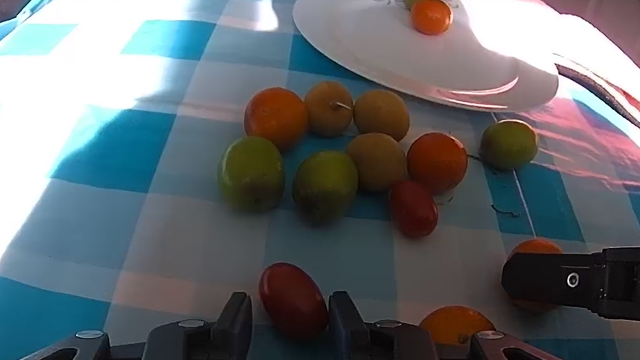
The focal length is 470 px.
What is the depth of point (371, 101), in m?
0.238
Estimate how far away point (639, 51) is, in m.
1.391
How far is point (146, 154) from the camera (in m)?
0.226
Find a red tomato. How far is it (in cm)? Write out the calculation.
Location: (292, 299)
Edge pixels: (273, 264), (313, 339)
Apparent size = √((313 − 273)² + (339 − 264)²) = 85 px
Real size ≈ 3.0 cm
Distance from the camera = focal length × real size / apparent size = 470 × 3.0 / 85 = 16.6 cm
